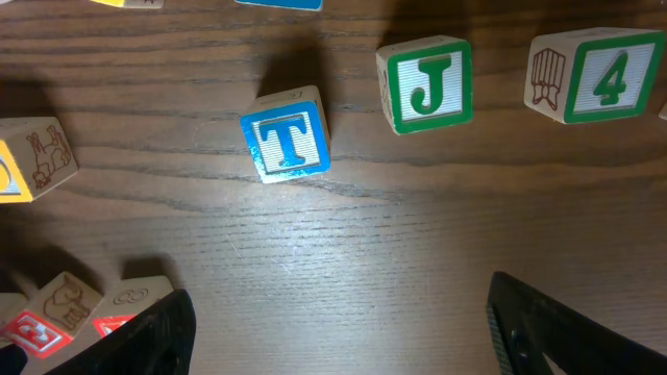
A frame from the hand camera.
The three-part move needed to put the fingertips on the small wooden cube at pixel x=283, y=121 is 1.8 centimetres to the left, 4.0 centimetres up and 5.6 centimetres forward.
The sideways correction needed to align the end effector with the red-lettered cube at pixel x=140, y=292 is 11.0 centimetres to the left.
The z-distance from the camera to the red-lettered cube at pixel x=140, y=292 is 19.4 centimetres.
